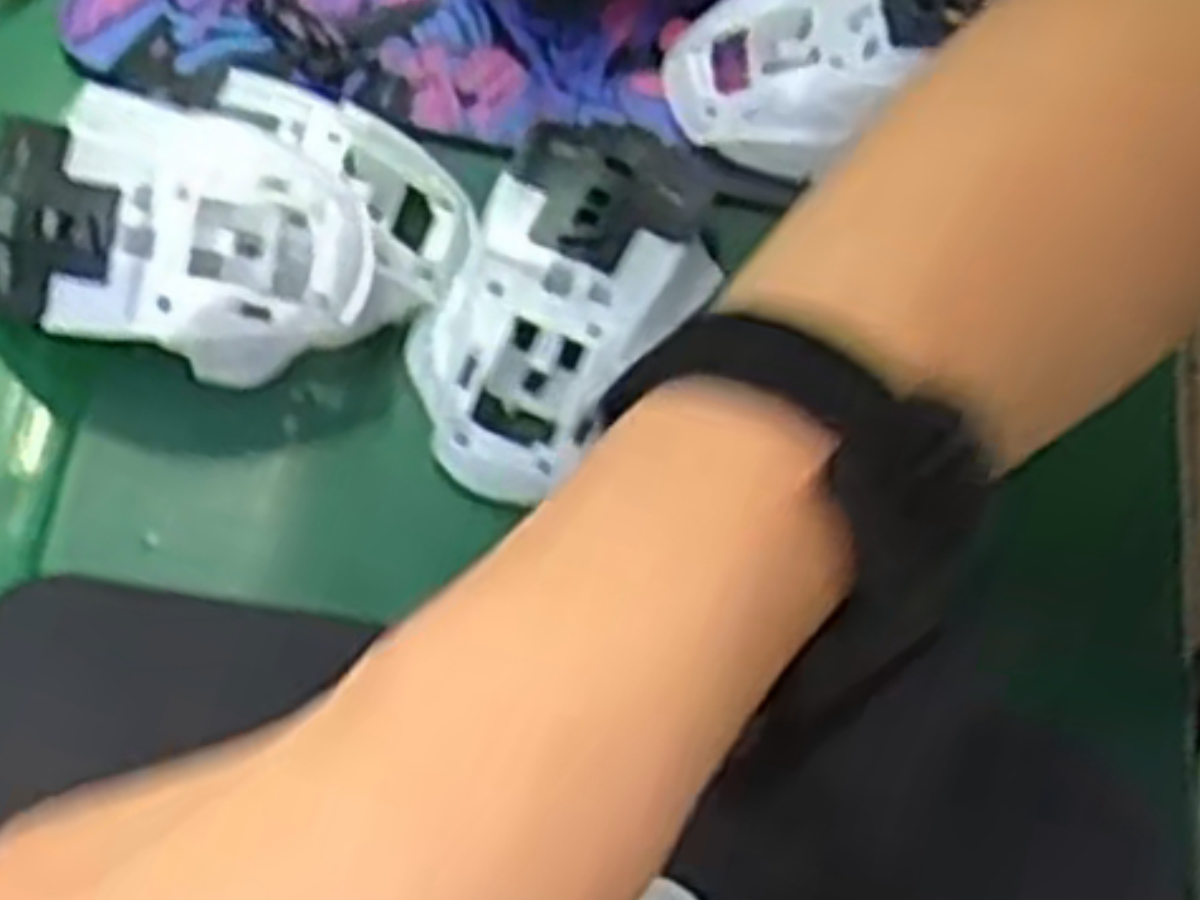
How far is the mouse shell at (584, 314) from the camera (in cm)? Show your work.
Edge pixels: (688, 154), (434, 462)
True span ≈ 10.8 cm
Span in the image = √((688 - 434)² + (462 - 154)²) = 399 px
Focal length ≈ 1700 px
Depth = focal length × true span / span in the image = 1700 × 10.8 / 399 = 46.0 cm
